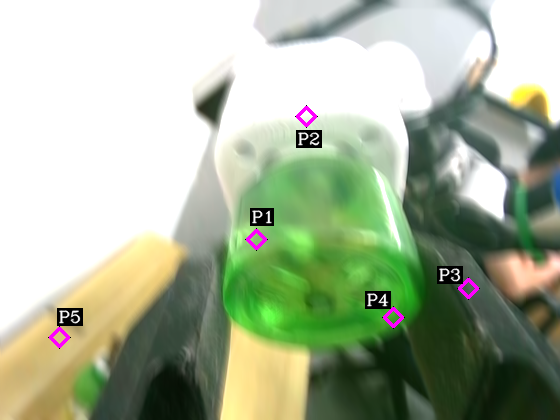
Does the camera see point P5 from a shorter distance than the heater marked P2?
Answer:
No
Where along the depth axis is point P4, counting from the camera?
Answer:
8.4 cm
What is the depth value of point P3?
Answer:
6.7 cm
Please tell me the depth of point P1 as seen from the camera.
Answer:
7.7 cm
